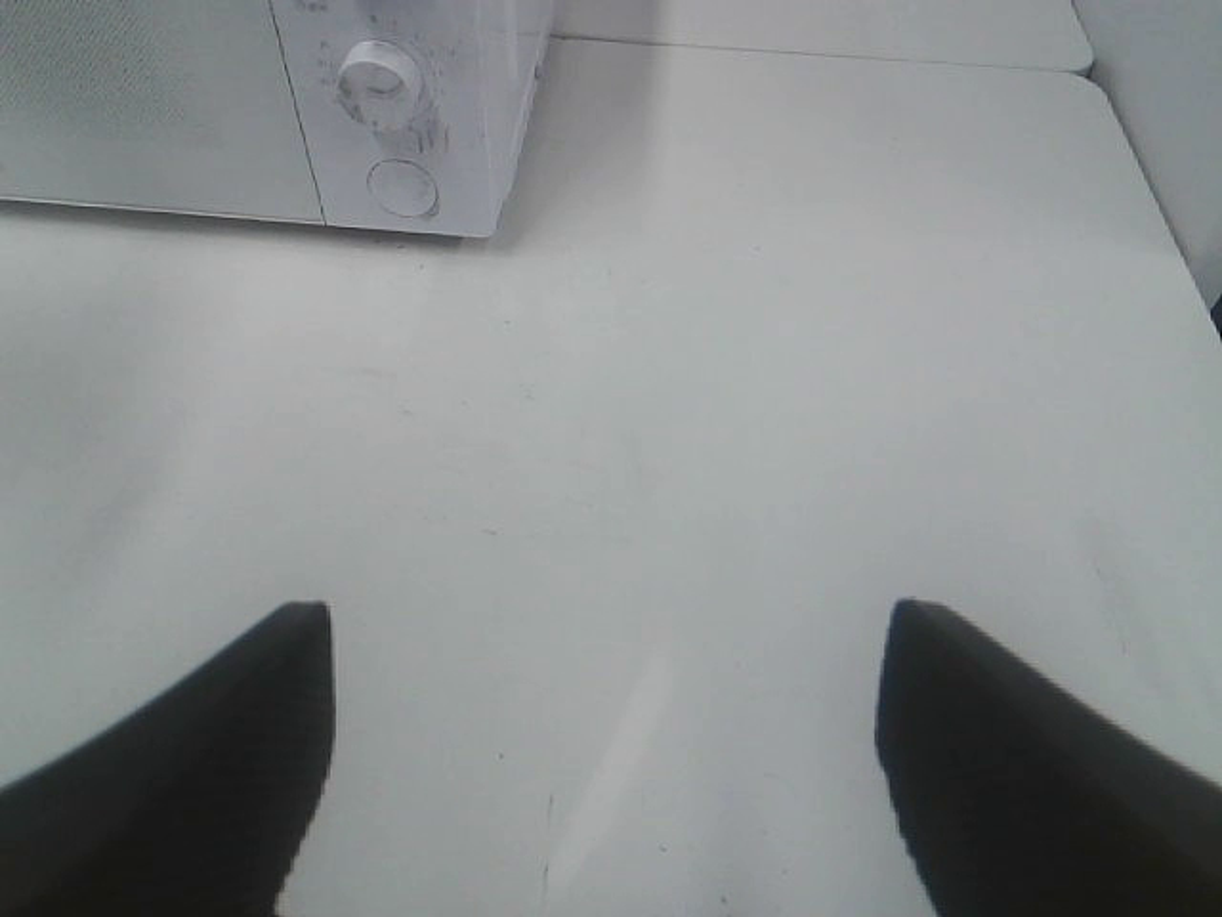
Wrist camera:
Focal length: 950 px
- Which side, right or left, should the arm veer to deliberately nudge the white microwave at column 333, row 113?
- Left
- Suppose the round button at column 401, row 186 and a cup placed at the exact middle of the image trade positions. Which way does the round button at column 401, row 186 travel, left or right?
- Right
